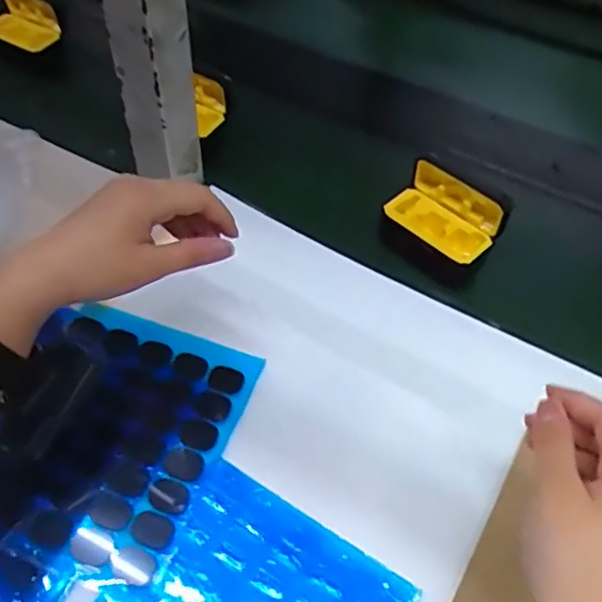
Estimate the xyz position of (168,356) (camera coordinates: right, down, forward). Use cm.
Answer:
(-9.5, 4.0, 44.7)

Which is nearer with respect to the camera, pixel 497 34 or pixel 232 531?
pixel 232 531

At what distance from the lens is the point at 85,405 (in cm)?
41.8

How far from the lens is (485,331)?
1.573 feet

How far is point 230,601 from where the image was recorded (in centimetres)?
35.8

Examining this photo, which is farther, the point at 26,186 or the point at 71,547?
the point at 26,186

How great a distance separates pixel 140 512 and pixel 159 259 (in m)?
0.157

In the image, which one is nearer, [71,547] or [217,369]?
[71,547]

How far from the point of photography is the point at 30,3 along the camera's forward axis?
690 millimetres

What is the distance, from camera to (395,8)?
795mm

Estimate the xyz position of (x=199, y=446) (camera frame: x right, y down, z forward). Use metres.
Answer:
(-0.067, 0.096, 0.410)

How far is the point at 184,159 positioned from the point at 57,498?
0.935 ft

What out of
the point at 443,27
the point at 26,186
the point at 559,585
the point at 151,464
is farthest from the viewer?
the point at 443,27

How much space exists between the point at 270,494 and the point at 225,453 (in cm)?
4.0

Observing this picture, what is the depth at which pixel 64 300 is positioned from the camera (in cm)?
35.9

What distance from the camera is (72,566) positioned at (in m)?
0.361

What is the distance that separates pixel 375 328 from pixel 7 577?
0.292 meters

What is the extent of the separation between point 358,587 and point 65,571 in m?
0.173

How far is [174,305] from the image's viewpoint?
491 millimetres

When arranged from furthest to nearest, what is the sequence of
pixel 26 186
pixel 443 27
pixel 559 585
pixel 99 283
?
pixel 443 27, pixel 26 186, pixel 99 283, pixel 559 585

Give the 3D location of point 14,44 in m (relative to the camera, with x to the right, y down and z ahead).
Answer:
(-0.315, -0.281, 0.686)

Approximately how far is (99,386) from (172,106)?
20.8cm

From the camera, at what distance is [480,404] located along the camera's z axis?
0.437 metres
